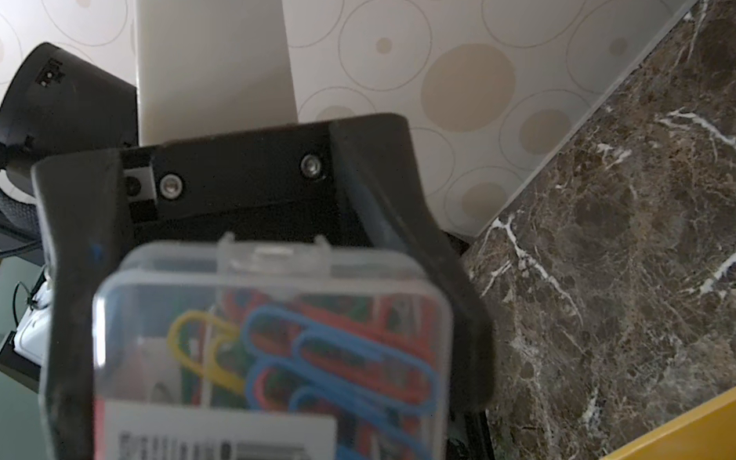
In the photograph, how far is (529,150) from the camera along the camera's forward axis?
2.289 feet

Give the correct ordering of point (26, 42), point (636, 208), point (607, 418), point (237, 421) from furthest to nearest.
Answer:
point (26, 42) > point (636, 208) > point (607, 418) > point (237, 421)

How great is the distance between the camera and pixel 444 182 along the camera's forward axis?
72.3 cm

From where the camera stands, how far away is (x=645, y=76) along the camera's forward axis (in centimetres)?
54.9

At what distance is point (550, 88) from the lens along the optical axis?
2.130 ft

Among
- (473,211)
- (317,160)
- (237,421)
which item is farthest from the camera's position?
(473,211)

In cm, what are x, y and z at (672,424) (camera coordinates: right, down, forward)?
(16.0, 9.8, 33.0)

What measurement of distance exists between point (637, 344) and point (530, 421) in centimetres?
11.6

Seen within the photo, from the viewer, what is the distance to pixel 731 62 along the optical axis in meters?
0.473

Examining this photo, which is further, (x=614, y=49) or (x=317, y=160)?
(x=614, y=49)

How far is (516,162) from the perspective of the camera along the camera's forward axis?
70.8cm

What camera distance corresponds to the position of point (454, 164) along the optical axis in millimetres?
707

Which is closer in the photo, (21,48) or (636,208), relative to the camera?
(636,208)

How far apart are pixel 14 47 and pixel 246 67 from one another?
2.003 feet

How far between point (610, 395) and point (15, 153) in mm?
440

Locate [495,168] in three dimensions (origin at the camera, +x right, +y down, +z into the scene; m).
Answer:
(0.153, -0.074, 0.713)

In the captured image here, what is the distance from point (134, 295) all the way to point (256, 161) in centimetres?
7.8

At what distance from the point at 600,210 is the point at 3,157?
49.2cm

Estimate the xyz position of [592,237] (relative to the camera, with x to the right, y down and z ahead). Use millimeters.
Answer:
(196, 5, 531)

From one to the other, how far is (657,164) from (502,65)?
20.1 cm

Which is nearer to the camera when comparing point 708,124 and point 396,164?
point 396,164

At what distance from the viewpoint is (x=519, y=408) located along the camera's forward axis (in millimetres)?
530

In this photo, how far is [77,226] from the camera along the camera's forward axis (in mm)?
99
